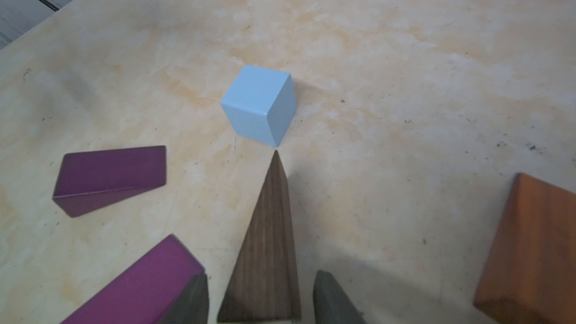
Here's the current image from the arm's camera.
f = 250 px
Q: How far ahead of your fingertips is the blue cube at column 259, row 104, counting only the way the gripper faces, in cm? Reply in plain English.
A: The remaining forward travel before the fingers are even with the blue cube at column 259, row 104 is 5 centimetres.
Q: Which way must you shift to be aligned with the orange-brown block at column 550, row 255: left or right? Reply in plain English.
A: Aligning the TCP with the orange-brown block at column 550, row 255 requires a shift to the right.
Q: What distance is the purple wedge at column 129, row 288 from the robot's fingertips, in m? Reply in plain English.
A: Straight-line range from the fingertips to the purple wedge at column 129, row 288: 0.06 metres.
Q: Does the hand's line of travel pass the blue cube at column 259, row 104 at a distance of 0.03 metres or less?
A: No
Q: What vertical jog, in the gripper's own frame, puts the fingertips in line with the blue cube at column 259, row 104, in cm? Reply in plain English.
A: The up/down offset of the blue cube at column 259, row 104 from the tool axis, in the end effector's frame, is 5 centimetres up.
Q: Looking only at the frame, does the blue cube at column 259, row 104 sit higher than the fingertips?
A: Yes.
